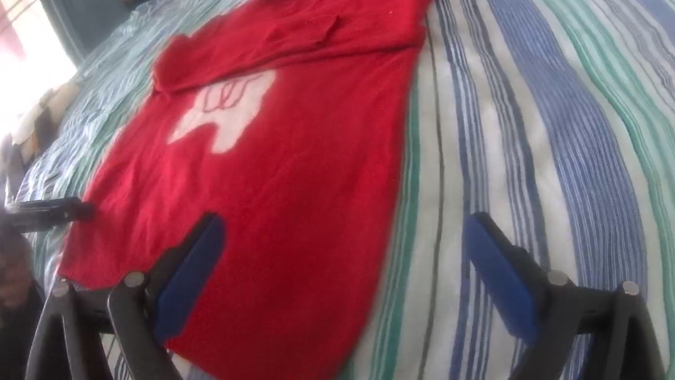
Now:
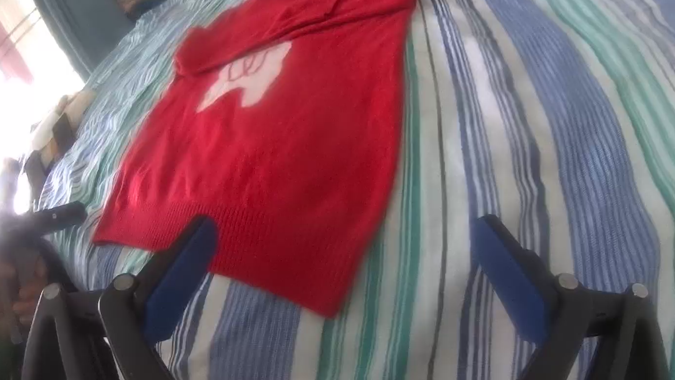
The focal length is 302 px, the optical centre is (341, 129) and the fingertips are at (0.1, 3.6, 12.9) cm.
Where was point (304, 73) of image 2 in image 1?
[286, 120]
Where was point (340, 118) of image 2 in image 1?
[321, 195]
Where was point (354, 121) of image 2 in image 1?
[339, 199]
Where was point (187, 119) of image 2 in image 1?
[156, 150]
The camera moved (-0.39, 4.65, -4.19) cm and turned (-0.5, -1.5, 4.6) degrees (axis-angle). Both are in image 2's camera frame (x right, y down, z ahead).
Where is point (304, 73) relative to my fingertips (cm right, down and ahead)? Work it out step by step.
Match in image 1: (286, 120)
Lens distortion: small
Corrected for the turn = (286, 120) rotated by (0.5, 1.5, -4.6) degrees = (293, 122)
Parallax in y = 122 − 73 = 49 px
Pixels from centre = 122 − 129 = -7 px
Depth = (focal length × move down − pixels from centre × move ahead) / parallax = (302 × 4.65 − (-7) × (-4.19)) / 49 = (1404.3 − 29.33) / 49 = 1374.97 / 49 = 28.1 cm
Right of the camera = (x − centre x) × depth / focal length = (304 − 341) × 28.1 / 302 = -3.4 cm
Down from the camera = (y − centre y) × depth / focal length = (73 − 129) × 28.1 / 302 = -5.2 cm
From the fingertips = (right, down, depth) − fingertips = (-3.4, -5.2, 28.1) − (0.1, 3.6, 12.9) = (-3.5, -8.8, 15.2) cm
Between the fingers? no
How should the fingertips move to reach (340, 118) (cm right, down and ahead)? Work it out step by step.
Match in image 1: (321, 195)
Lens distortion: small
Corrected for the turn = (321, 195) rotated by (0.5, 1.5, -4.6) degrees = (334, 193)
Parallax in y = 193 − 118 = 75 px
Pixels from centre = 193 − 129 = 64 px
Depth = (focal length × move down − pixels from centre × move ahead) / parallax = (302 × 4.65 − 64 × (-4.19)) / 75 = (1404.3 − (-268.16)) / 75 = 1672.46 / 75 = 22.3 cm
Right of the camera = (x − centre x) × depth / focal length = (340 − 341) × 22.3 / 302 = -0.1 cm
Down from the camera = (y − centre y) × depth / focal length = (118 − 129) × 22.3 / 302 = -0.8 cm
From the fingertips = (right, down, depth) − fingertips = (-0.1, -0.8, 22.3) − (0.1, 3.6, 12.9) = (-0.2, -4.4, 9.4) cm
Between the fingers? no
